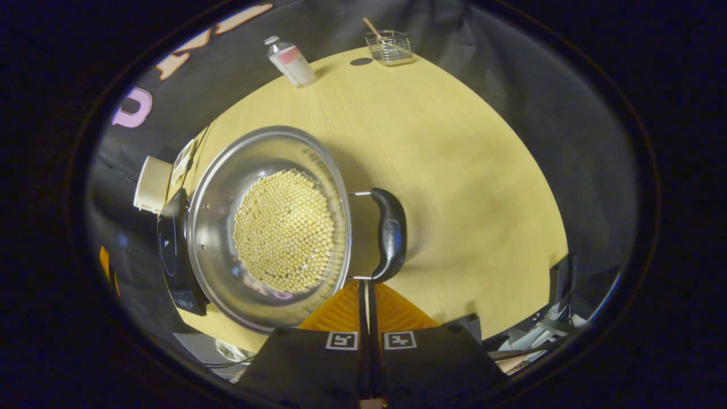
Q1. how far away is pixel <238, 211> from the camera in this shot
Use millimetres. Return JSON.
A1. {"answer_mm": 251}

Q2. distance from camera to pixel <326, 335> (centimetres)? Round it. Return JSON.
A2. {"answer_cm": 6}

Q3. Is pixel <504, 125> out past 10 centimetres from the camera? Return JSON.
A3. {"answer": true}

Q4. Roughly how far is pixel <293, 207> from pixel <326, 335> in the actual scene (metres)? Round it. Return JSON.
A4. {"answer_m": 0.20}

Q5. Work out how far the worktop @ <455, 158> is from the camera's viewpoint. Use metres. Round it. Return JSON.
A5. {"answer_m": 0.21}

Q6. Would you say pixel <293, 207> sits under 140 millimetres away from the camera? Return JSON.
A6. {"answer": false}

